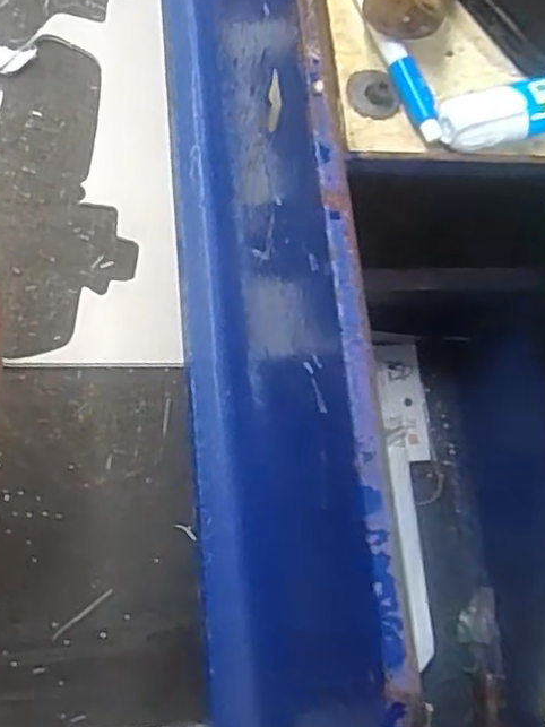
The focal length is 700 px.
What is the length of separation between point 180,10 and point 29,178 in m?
0.188

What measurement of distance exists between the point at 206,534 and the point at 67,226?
0.295m

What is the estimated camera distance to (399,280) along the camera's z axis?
0.364 m

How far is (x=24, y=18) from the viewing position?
595 mm

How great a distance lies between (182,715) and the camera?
1.724ft

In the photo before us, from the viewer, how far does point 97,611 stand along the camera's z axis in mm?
524

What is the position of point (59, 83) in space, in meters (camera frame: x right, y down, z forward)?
(-0.196, -0.257, 0.593)

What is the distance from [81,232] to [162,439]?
190mm

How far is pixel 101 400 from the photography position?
554 mm

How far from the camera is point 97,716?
0.512m

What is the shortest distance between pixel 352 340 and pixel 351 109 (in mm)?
104

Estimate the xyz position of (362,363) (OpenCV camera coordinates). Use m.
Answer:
(0.030, -0.001, 0.265)

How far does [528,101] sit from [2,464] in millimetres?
427

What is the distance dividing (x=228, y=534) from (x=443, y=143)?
26.1cm

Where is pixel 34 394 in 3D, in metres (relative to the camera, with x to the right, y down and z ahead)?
(-0.194, 0.024, 0.539)

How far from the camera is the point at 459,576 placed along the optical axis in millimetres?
474

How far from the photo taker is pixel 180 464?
56.1 cm

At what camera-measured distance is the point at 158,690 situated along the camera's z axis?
0.523 metres
